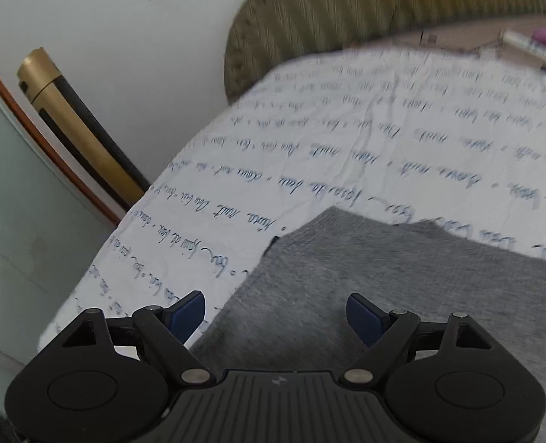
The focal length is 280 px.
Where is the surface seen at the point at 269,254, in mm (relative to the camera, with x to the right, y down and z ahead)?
(-3, 33, 277)

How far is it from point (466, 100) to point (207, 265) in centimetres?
42.6

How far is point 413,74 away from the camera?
39.8 centimetres

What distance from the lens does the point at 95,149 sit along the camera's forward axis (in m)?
0.699

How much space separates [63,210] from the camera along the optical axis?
34.06 inches

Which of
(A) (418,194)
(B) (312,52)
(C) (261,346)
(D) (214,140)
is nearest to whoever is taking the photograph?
(C) (261,346)

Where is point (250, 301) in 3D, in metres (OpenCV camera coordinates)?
(-0.020, 0.071, 0.238)

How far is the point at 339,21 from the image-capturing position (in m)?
0.692

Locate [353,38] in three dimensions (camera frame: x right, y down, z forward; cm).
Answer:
(25.7, -59.9, 73.3)

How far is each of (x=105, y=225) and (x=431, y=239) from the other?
3.980 ft

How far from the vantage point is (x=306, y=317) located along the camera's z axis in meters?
0.210

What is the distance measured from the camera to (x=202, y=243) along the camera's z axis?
338 millimetres

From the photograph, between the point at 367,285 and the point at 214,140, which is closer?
the point at 367,285

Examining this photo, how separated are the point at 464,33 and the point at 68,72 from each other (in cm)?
132.9

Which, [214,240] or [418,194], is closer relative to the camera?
[418,194]

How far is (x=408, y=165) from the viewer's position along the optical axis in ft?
0.927

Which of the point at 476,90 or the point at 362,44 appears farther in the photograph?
the point at 362,44

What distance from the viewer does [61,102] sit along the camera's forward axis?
22.56 inches

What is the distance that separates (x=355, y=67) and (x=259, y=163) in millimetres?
316

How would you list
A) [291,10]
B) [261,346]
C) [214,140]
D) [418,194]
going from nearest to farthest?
[261,346], [418,194], [214,140], [291,10]

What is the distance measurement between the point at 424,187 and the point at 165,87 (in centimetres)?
84.4

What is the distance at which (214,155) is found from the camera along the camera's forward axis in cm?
47.7

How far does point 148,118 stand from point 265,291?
83.5 cm
